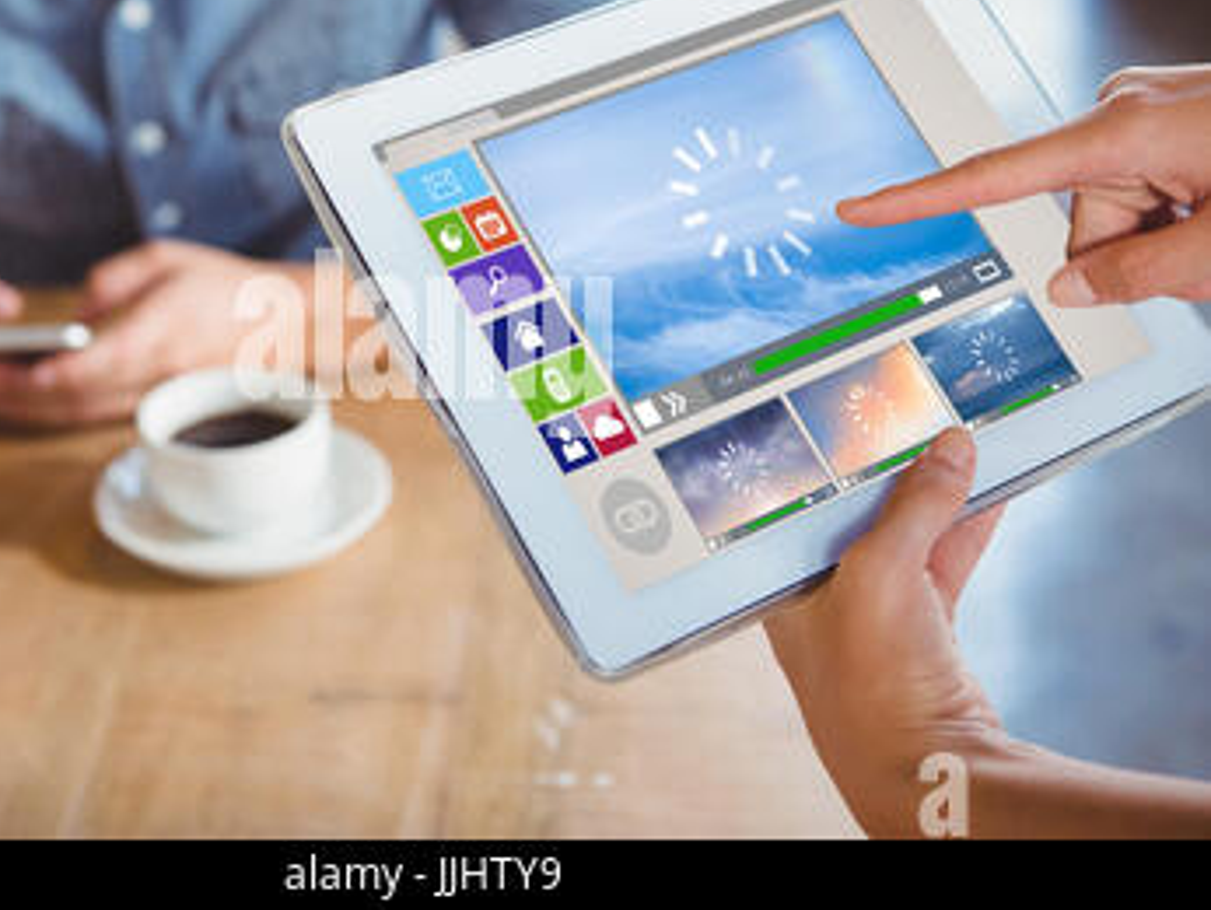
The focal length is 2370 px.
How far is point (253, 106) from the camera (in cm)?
134.8
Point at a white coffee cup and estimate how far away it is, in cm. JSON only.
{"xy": [243, 470], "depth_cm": 99.0}
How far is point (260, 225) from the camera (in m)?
1.39
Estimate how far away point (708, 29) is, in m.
0.87
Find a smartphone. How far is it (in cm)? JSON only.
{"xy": [26, 341], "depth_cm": 111.9}
